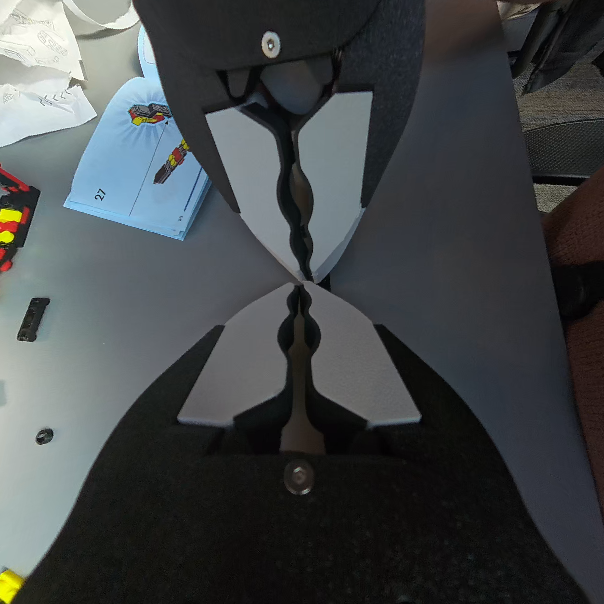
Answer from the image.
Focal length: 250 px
**Which one is closer up, the surface at (256, 226) or the surface at (311, 131)? Format: JSON**
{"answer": "surface at (311, 131)"}

**Which one is deeper in the image, the surface at (336, 133) or the surface at (482, 364)? Format: JSON**
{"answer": "surface at (482, 364)"}

**Which one is more in the foreground, the surface at (261, 264) or the surface at (250, 372)? Format: JSON**
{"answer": "surface at (250, 372)"}

**The surface at (149, 136) is how far from the camera (inches)? Format: JSON**
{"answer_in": 7.5}

**What distance is there between the surface at (311, 131) and the surface at (482, 364) (inches)? Format: JSON**
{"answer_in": 5.9}

